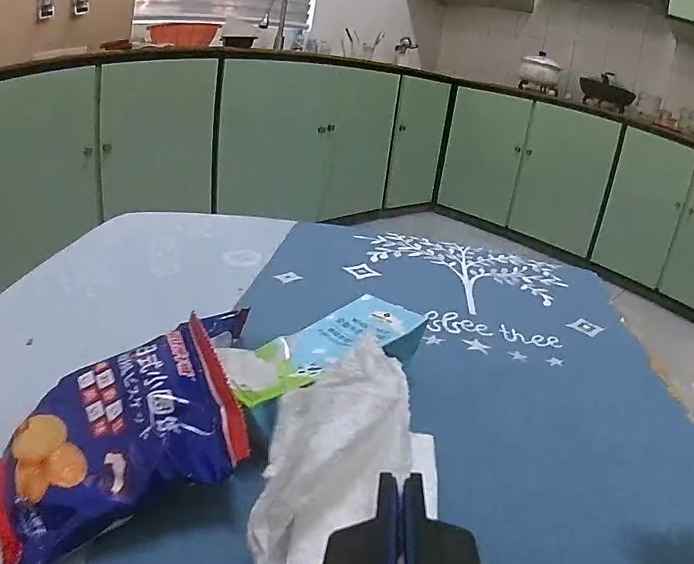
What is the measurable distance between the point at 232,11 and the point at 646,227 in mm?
2148

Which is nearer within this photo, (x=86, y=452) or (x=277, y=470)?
(x=277, y=470)

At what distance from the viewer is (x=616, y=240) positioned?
1.957m

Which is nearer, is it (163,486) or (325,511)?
(325,511)

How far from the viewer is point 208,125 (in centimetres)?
156.2

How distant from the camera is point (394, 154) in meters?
2.307

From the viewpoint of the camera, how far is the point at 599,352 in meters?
0.314

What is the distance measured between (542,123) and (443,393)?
2.222m

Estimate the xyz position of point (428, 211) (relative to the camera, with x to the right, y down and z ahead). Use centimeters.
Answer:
(45.2, -40.5, 264.8)

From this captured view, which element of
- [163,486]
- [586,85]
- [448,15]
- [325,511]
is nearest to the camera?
[325,511]

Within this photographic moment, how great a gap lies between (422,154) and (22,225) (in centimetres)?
191.4

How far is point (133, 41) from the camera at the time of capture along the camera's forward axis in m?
1.424

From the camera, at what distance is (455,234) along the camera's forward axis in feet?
7.611

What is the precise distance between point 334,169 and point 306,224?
1.614 metres

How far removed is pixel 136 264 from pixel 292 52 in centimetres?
155.5

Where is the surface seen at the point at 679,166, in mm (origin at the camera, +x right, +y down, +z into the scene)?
(1400, -581, 1657)

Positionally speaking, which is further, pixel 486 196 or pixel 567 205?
pixel 486 196

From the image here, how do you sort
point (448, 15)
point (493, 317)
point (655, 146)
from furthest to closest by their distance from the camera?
1. point (448, 15)
2. point (655, 146)
3. point (493, 317)

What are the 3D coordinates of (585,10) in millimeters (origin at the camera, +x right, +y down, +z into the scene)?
(1305, -1692, 2219)

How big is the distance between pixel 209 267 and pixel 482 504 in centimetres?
29.4

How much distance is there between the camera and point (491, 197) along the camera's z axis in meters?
2.411

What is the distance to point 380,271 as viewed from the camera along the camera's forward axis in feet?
1.334

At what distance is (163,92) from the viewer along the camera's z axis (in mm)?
1395
